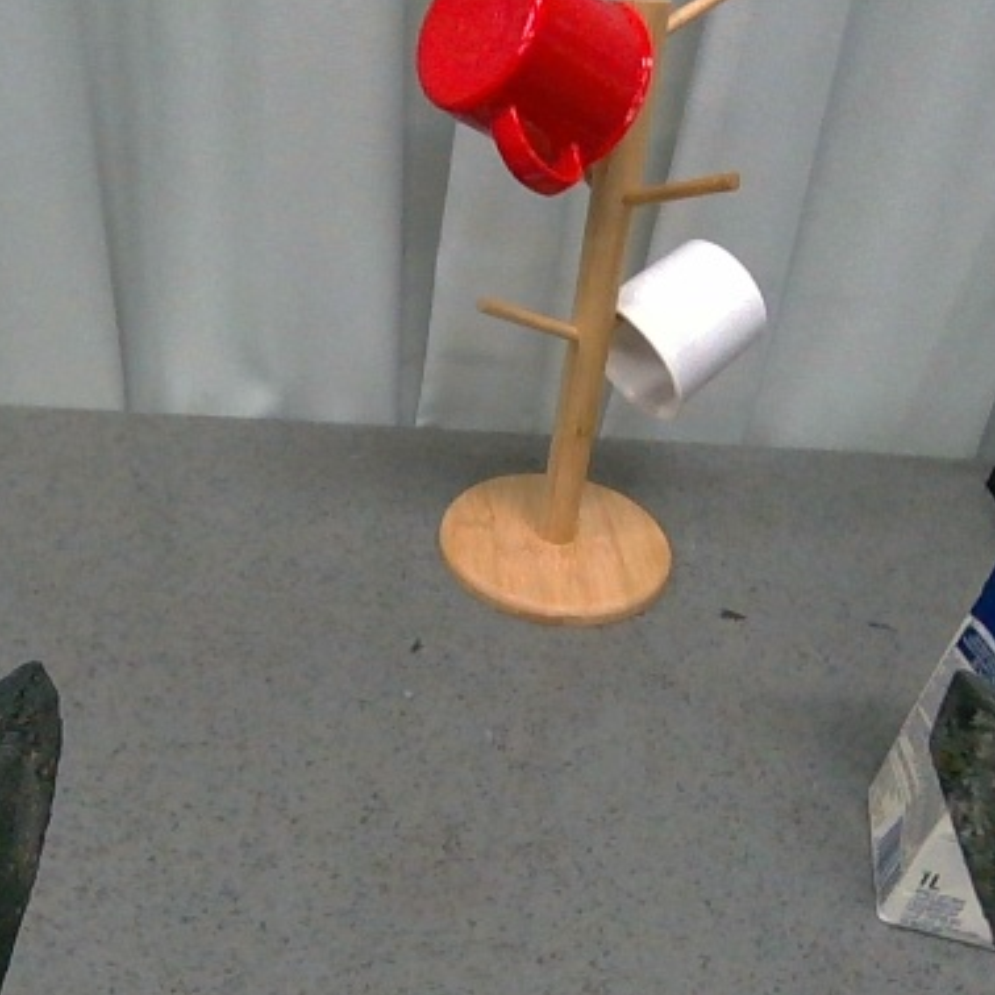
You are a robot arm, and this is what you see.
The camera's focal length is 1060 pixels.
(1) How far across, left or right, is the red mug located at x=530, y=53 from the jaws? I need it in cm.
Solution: 4.2 to the right
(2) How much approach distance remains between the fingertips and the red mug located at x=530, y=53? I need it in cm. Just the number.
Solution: 34.0
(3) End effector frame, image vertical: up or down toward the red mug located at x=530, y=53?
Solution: up
